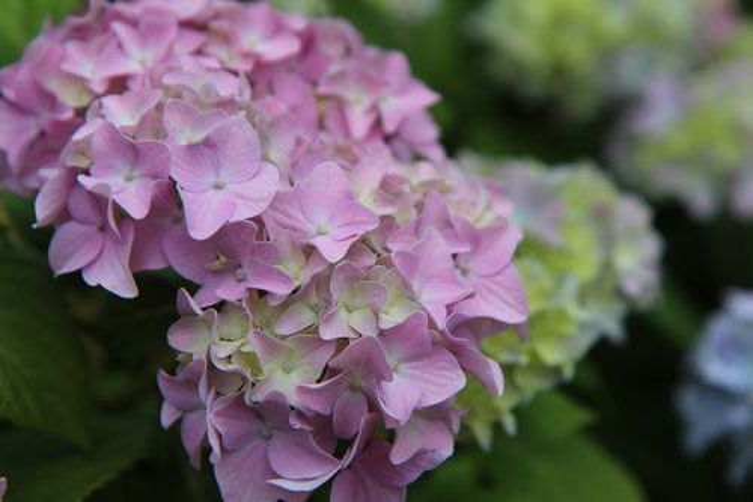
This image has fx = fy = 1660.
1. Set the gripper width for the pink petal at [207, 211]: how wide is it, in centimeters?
Maybe 1.5 cm.
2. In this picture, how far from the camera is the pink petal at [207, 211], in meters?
Somewhere near 0.473 m.
